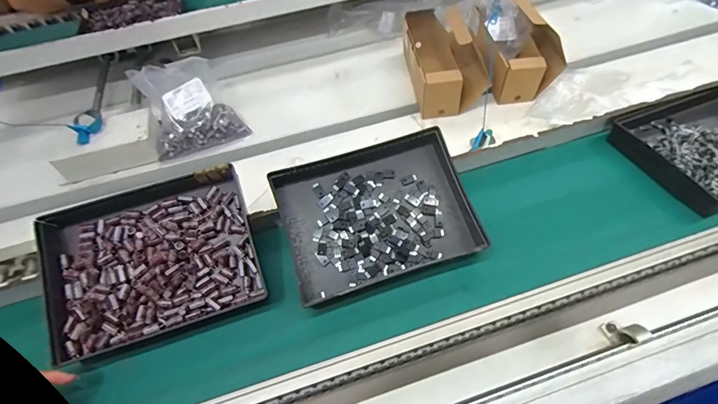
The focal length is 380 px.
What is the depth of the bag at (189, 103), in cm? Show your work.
Opposite edges: (173, 63), (206, 149)
Actual size: about 19.1 cm
Apparent size = sqrt((206 - 173)^2 + (149 - 63)^2) = 92 px
Distance = focal length * actual size / apparent size = 380 * 19.1 / 92 = 78.9 cm
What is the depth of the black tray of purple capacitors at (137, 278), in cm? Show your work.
Opposite edges: (43, 294), (251, 237)
Actual size: about 24.8 cm
Apparent size = sqrt((251 - 43)^2 + (294 - 237)^2) = 216 px
Distance = focal length * actual size / apparent size = 380 * 24.8 / 216 = 43.6 cm
